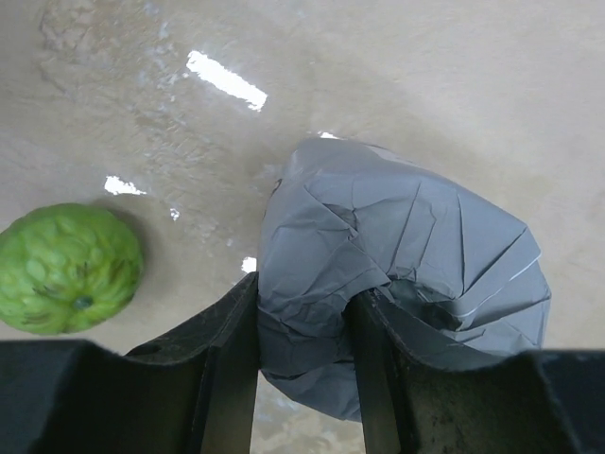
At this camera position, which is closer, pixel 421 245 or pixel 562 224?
pixel 421 245

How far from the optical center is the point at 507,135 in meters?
0.231

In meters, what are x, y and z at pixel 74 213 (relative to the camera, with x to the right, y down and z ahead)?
(-0.126, -0.010, 0.196)

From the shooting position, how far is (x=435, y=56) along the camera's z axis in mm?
222

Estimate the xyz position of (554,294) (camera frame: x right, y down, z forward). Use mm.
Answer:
(166, 42, 250)

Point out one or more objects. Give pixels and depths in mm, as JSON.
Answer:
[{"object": "green fruit", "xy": [66, 270], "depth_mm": 183}]

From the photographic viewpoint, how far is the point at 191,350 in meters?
0.071

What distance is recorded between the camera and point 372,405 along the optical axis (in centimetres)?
8.9

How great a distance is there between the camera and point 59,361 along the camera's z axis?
1.31 inches

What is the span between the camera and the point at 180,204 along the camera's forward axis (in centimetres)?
24.1

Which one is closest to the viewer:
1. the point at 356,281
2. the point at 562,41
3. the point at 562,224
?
the point at 356,281

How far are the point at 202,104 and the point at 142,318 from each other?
5.91 inches

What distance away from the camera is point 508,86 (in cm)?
22.5

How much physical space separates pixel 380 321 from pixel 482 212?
0.069m

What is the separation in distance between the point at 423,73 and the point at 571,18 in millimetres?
91

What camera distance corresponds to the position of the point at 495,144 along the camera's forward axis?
23.2 cm

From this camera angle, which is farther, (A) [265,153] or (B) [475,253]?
(A) [265,153]
